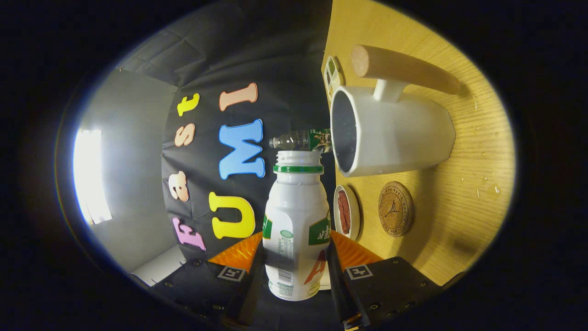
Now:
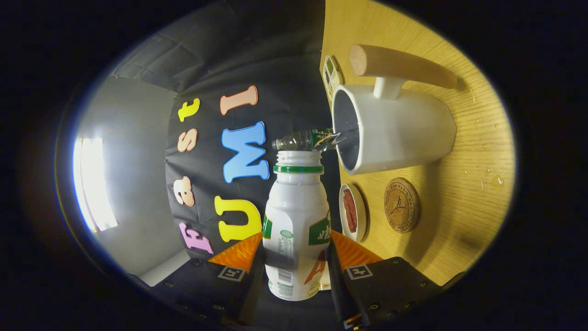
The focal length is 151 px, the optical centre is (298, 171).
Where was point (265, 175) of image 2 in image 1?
[261, 173]
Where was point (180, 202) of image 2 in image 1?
[174, 197]
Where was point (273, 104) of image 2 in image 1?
[272, 102]
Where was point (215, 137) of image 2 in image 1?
[212, 133]
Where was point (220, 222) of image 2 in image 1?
[214, 219]
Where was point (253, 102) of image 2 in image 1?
[253, 99]
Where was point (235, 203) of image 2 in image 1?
[229, 200]
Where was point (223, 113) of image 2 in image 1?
[222, 109]
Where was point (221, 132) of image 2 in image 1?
[219, 128]
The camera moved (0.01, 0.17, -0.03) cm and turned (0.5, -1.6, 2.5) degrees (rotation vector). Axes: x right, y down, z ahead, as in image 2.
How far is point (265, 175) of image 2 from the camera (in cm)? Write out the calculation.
In image 1: (261, 173)
Lens distortion: small
Corrected for the turn = (261, 173) rotated by (-0.5, 1.6, -2.5) degrees = (266, 176)
Disparity in x = 266 − 265 = 1 px, too small to triangulate
Depth ≈ 81.1 cm
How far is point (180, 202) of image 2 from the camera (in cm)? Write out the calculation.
In image 1: (174, 197)
Lens distortion: too large to triangulate
Depth ≈ 92.1 cm
